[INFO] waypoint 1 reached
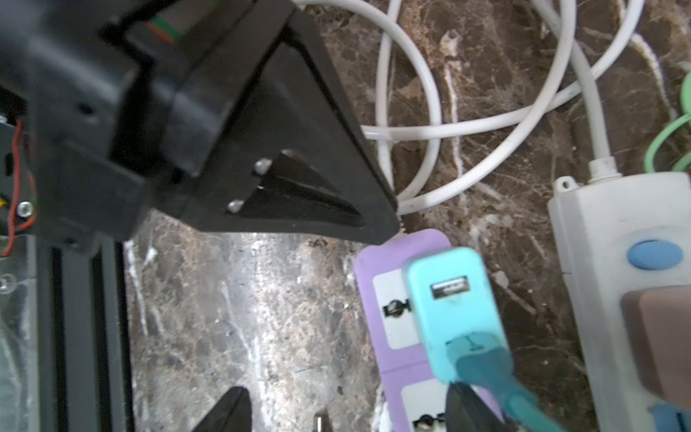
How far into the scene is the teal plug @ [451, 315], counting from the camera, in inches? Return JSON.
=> {"value_in": 3.9}
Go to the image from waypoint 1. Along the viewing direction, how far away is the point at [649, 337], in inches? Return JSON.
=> {"value_in": 4.7}
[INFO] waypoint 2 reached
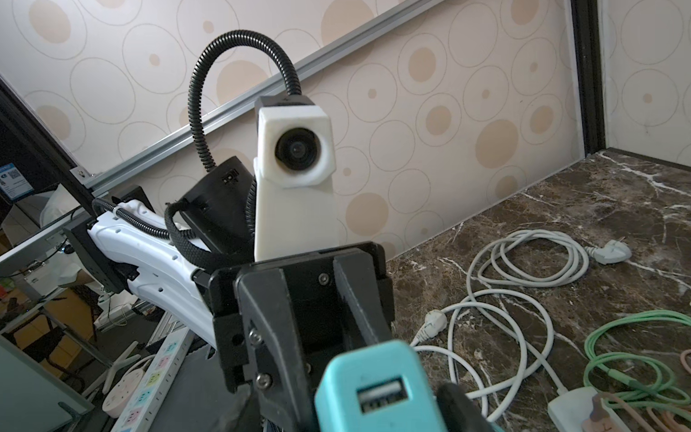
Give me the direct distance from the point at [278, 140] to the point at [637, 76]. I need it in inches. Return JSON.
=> {"value_in": 30.1}
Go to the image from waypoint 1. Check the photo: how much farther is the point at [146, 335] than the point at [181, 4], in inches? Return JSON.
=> {"value_in": 4.8}
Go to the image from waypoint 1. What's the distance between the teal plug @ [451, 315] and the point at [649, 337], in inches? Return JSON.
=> {"value_in": 3.6}
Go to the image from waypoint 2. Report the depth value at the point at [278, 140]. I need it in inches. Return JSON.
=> {"value_in": 5.8}
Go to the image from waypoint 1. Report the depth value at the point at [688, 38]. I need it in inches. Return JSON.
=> {"value_in": 7.0}
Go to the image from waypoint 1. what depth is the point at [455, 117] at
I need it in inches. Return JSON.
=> {"value_in": 7.4}
